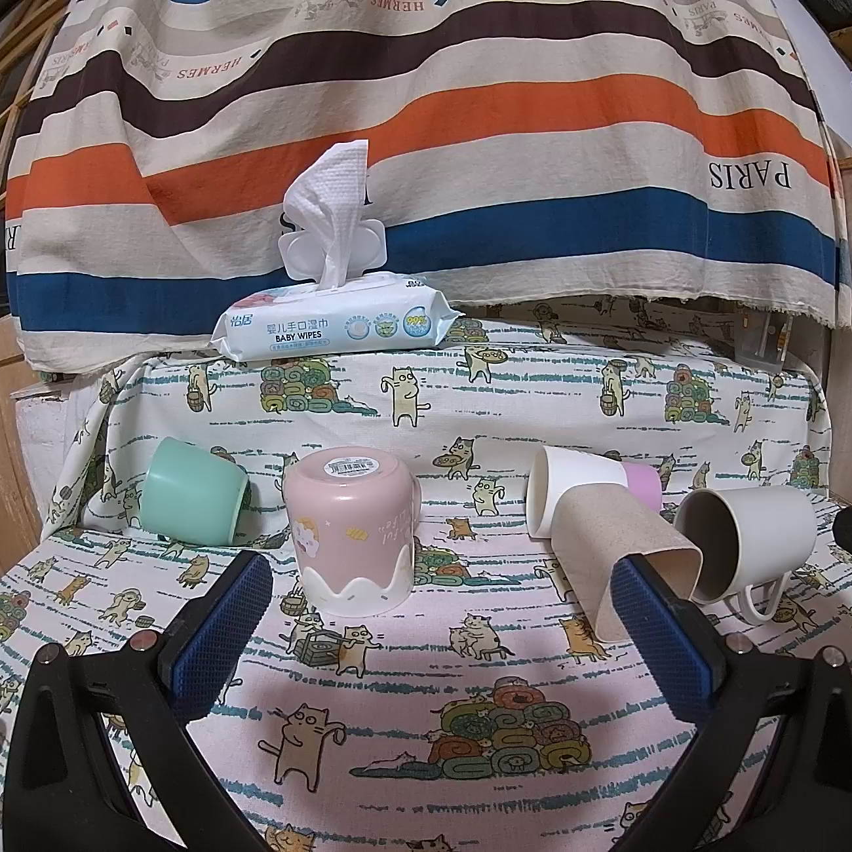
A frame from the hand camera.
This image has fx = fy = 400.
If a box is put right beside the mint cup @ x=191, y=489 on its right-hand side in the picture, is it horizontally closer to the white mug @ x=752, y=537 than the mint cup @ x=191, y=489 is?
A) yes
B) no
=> A
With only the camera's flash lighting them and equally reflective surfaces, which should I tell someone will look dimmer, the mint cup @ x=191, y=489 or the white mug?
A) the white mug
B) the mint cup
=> B
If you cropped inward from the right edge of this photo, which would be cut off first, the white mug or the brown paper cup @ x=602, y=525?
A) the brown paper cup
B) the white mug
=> B
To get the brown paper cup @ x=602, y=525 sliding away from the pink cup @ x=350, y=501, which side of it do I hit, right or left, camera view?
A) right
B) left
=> B
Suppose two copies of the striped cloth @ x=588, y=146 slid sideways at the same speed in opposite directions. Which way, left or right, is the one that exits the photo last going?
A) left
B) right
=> A
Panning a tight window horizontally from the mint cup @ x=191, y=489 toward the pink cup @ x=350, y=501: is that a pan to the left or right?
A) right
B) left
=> A
